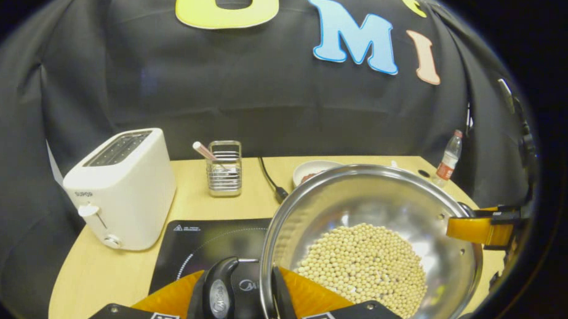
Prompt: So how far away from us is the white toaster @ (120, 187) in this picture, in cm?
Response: Its depth is about 18.7 centimeters.

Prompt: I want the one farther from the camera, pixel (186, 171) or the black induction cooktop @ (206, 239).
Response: The more distant is pixel (186, 171).

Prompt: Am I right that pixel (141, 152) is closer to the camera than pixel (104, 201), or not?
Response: no

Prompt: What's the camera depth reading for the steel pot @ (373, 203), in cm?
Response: Depth: 26.2 centimeters.

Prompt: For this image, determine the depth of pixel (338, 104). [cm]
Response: Its depth is about 66.1 centimeters.

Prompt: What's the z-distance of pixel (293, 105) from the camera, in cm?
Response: That's 62.5 centimeters.

